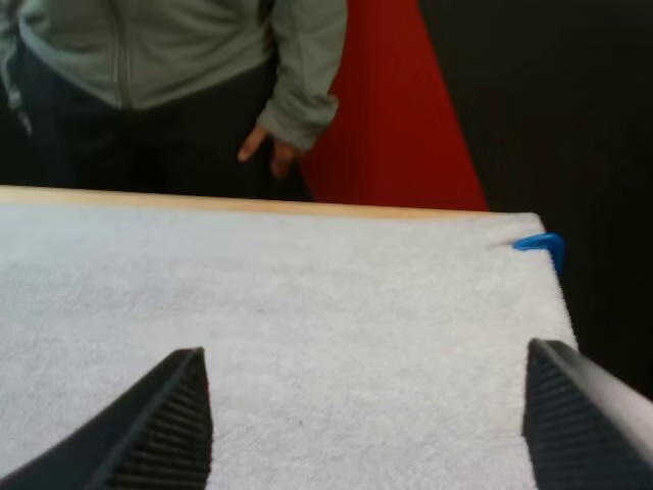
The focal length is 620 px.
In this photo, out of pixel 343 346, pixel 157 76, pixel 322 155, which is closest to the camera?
pixel 343 346

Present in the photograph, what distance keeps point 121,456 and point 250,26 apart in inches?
31.47

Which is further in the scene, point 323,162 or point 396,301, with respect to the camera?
point 323,162

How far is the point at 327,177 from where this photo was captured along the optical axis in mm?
1021

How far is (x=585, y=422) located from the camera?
9.2 cm

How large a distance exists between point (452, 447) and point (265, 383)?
164mm

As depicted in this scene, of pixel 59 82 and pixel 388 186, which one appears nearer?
pixel 59 82

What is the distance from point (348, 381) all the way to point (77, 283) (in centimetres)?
32.0

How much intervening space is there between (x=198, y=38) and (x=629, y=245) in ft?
2.365

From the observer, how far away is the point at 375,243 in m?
0.707

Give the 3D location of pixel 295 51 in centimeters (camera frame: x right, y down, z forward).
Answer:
(-5.1, -26.7, 81.9)

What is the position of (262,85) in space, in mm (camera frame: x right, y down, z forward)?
(-97, -231, 849)

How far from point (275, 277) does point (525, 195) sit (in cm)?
51.2

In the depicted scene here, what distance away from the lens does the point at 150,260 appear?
0.688m

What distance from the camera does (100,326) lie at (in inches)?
23.83

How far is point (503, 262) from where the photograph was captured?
0.673m

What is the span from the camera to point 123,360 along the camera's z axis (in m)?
0.569

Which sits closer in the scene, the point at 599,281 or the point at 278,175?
the point at 278,175

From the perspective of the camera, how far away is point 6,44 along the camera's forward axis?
0.870 meters

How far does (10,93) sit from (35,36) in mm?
140

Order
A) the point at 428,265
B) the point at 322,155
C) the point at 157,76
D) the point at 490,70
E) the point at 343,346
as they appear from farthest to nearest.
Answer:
the point at 322,155 > the point at 490,70 > the point at 157,76 > the point at 428,265 > the point at 343,346

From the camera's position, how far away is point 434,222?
746 millimetres

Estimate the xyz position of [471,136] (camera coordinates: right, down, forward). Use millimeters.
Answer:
(212, -182, 957)
